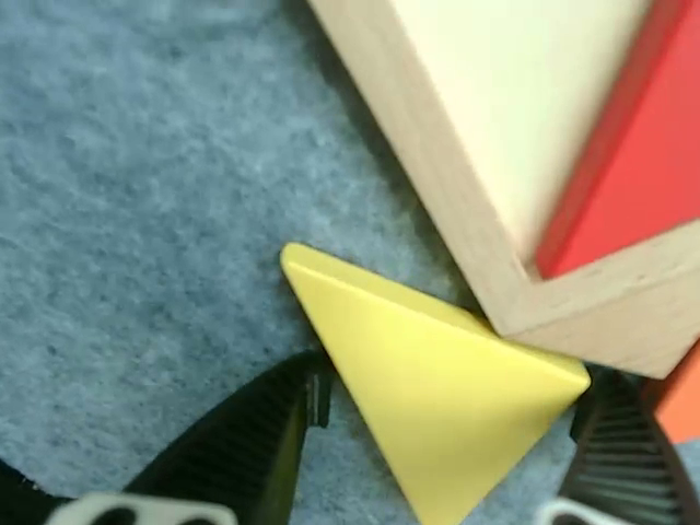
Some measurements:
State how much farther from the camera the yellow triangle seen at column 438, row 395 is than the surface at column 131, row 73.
0.021 m
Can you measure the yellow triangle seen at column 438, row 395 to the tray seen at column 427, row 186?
0.047 m
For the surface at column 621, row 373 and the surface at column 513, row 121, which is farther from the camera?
the surface at column 621, row 373
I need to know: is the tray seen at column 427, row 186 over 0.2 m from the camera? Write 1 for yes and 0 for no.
0
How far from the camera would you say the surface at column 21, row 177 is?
0.096 m
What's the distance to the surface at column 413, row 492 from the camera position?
0.122 m
